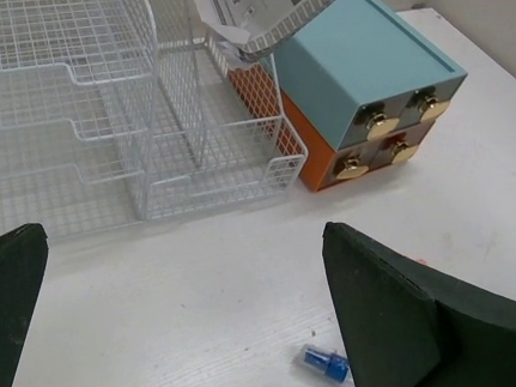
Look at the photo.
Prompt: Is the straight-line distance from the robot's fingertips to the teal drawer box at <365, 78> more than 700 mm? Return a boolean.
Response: false

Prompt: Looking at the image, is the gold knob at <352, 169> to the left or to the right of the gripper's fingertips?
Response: right

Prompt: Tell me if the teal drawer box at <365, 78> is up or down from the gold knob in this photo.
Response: up

